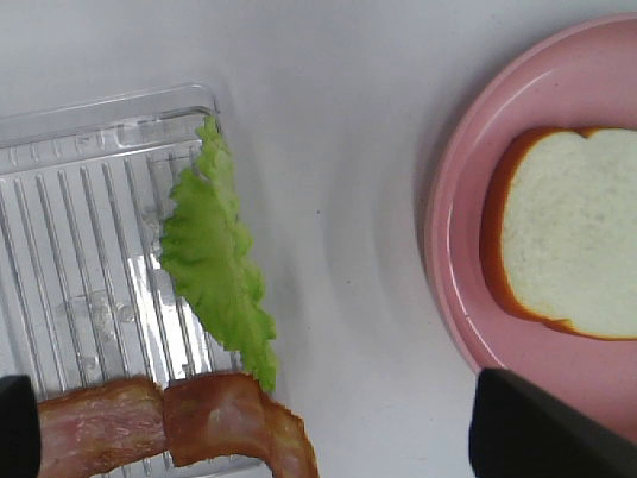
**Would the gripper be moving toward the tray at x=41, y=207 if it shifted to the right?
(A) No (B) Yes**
(A)

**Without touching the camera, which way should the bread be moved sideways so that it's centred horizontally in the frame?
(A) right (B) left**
(B)

